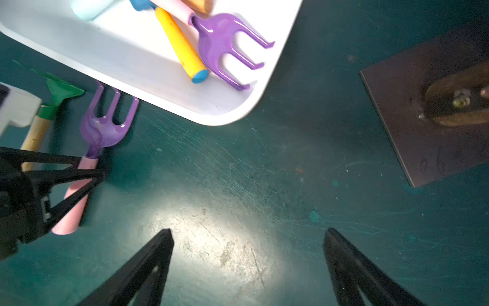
Operator: Turn the image a quarter turn counterclockwise. Which of the pink handle at 67,225 or the purple fork at 102,134 would then be further left?
A) the purple fork
B) the pink handle
Robot: A)
Operator: During a left-to-right gripper sweep in the camera's view, is the pink handle at 67,225 reached after or before the gripper's present spot?
A) before
B) after
Robot: A)
Operator: If you cut the photo in half but wanted to keep the pink handle at 67,225, which half would you keep, right or left?
A) right
B) left
Robot: B)
Operator: After spinning the image half a turn, is the dark base plate at 437,151 on the left-hand side?
A) yes
B) no
Robot: A)
